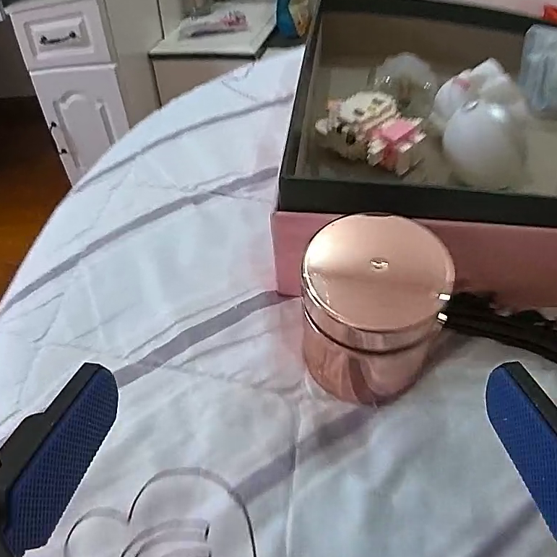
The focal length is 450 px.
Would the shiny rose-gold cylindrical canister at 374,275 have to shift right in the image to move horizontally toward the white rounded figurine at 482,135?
Yes.
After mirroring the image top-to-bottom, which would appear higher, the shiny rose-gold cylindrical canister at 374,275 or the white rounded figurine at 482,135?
The shiny rose-gold cylindrical canister.
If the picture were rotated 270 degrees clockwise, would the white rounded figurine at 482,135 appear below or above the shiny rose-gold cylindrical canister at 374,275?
Above.
